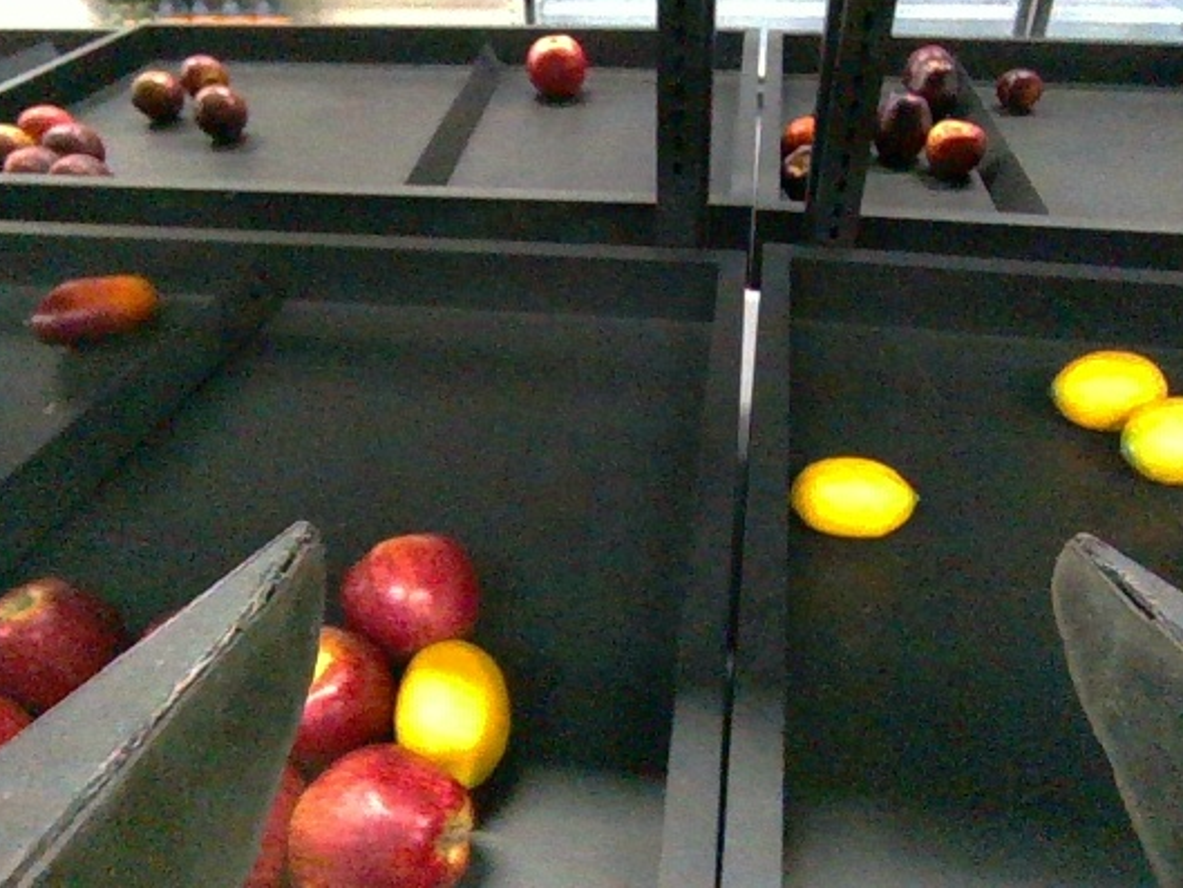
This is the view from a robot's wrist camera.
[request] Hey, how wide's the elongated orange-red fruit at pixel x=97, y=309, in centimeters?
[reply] 6.2cm or so.
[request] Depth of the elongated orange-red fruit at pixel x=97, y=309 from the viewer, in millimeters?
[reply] Approximately 863mm.
